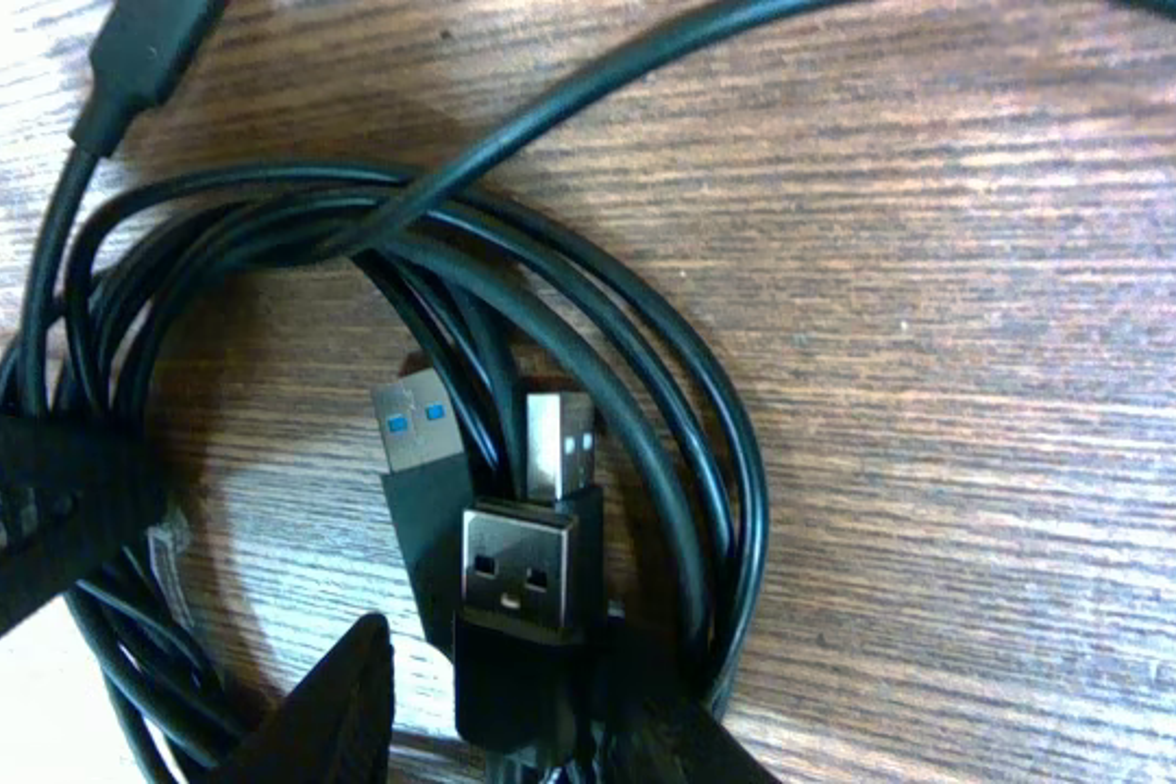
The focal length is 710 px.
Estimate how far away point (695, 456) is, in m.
0.088
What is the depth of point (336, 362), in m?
0.114
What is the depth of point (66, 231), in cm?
11.4
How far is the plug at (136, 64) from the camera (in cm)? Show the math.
Physical size ≈ 1.3 cm
Opposite edges: (96, 39), (172, 86)
Apparent size = √((172 - 96)² + (86 - 39)²) = 89 px
Distance from the camera = focal length · physical size / apparent size = 710 · 1.3 / 89 = 10.4 cm
